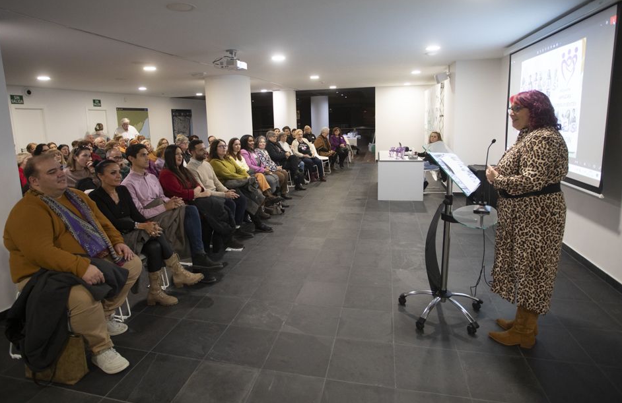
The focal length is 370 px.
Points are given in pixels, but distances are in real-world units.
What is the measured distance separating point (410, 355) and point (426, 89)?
1128 cm

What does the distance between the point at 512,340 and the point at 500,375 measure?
14.2 inches

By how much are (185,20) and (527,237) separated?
12.1ft

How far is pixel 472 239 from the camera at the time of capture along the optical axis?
458 centimetres

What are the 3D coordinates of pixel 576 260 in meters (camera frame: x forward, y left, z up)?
(3.88, -2.74, -0.61)

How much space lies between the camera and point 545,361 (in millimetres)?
2297

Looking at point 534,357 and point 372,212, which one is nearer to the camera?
point 534,357

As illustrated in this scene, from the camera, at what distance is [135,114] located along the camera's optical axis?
12778mm

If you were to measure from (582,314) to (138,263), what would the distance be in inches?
130

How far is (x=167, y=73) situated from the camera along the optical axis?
7813mm

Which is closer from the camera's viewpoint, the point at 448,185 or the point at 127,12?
the point at 448,185

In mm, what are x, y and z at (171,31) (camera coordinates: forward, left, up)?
(4277, 1614, 1961)

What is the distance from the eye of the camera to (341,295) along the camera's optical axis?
322 cm

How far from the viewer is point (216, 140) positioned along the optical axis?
191 inches

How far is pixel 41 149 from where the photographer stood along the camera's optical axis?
472 centimetres

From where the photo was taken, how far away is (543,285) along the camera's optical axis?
232cm

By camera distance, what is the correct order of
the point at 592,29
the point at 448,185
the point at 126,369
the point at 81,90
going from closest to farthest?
the point at 126,369, the point at 448,185, the point at 592,29, the point at 81,90

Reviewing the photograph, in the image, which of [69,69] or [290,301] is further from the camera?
[69,69]

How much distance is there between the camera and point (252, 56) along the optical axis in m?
6.04

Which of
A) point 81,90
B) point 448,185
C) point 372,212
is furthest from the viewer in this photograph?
point 81,90

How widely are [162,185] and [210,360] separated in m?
2.03

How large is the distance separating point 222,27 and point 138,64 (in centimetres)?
316

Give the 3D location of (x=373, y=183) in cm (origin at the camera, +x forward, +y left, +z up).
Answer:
(856, -143, 41)
